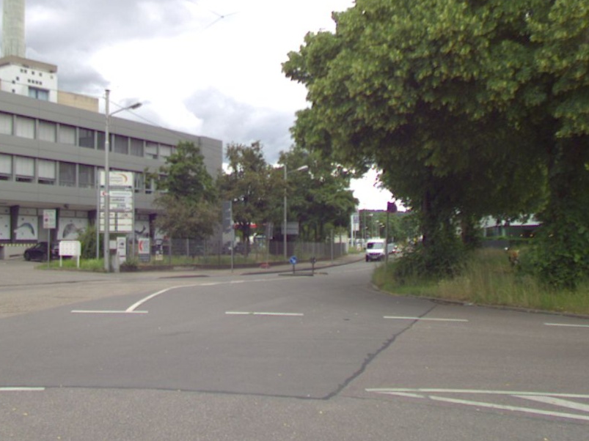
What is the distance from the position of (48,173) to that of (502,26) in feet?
154

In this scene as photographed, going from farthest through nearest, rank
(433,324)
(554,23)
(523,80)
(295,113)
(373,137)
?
(295,113)
(373,137)
(523,80)
(554,23)
(433,324)

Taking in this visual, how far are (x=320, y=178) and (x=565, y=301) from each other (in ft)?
202

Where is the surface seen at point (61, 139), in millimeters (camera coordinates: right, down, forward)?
(-19454, -6575, 59014)

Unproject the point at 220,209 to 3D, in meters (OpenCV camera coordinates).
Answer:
(-5.24, -0.74, 51.06)

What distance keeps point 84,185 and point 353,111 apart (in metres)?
47.2

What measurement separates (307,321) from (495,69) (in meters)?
7.27

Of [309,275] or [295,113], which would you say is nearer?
[295,113]

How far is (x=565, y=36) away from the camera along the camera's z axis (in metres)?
15.7

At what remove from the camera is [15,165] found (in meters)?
53.9

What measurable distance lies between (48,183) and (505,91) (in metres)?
47.6

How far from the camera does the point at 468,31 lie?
16.6 metres

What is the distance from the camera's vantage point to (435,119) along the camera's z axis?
2070 cm

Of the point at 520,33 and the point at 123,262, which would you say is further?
the point at 123,262

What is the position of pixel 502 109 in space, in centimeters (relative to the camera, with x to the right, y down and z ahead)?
(446, -240, 1699)

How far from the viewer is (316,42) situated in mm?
26389

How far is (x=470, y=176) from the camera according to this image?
28261mm

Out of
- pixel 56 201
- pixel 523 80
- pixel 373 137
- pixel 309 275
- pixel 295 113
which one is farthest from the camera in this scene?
pixel 56 201

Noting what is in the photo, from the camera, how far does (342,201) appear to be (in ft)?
255

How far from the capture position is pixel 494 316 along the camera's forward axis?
1598cm

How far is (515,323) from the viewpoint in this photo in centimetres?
1422

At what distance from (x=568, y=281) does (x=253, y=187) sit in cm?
4167

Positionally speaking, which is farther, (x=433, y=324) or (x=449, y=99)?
(x=449, y=99)
